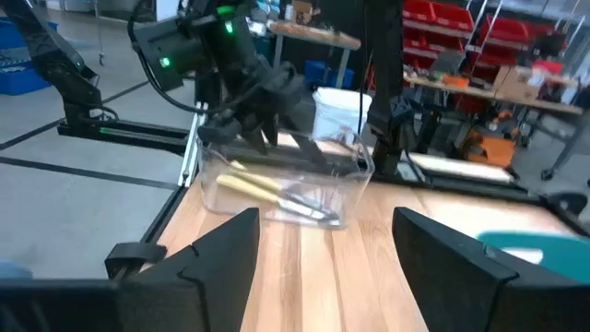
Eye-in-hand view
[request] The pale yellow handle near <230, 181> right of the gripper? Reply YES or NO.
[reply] NO
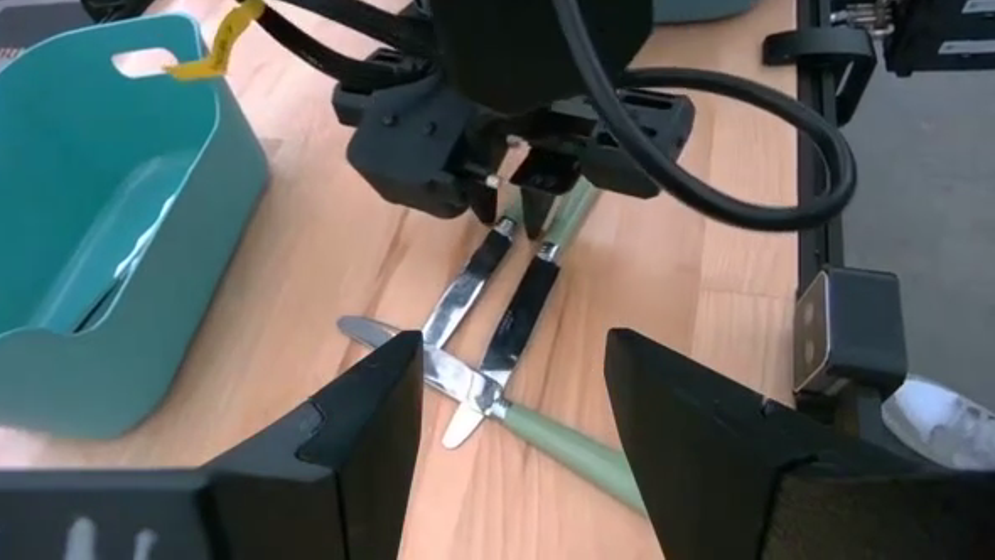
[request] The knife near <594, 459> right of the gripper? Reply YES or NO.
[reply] YES
